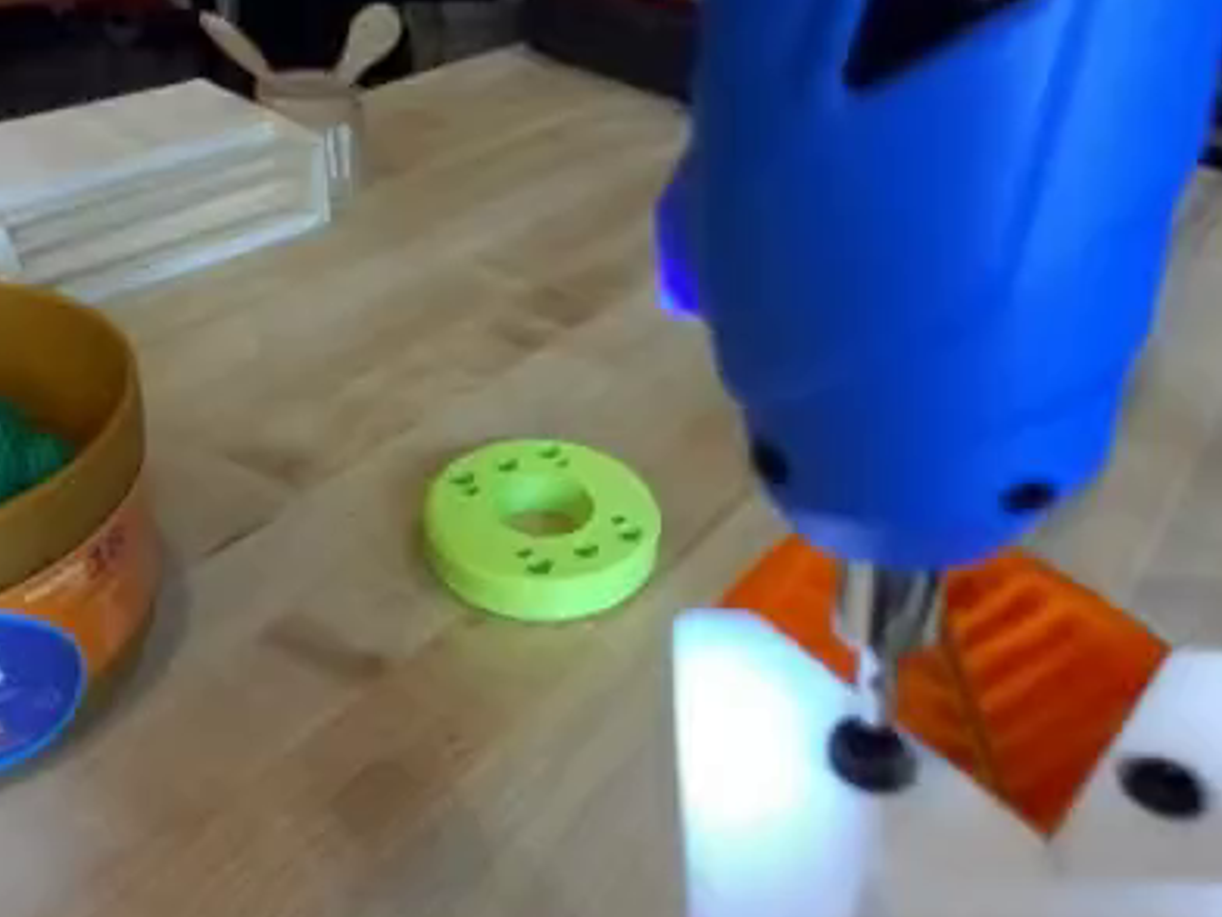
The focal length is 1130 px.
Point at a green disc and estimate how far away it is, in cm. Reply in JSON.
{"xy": [537, 506], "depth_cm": 43.4}
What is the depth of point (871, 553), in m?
0.142
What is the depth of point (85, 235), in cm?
54.2
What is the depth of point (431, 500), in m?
0.420
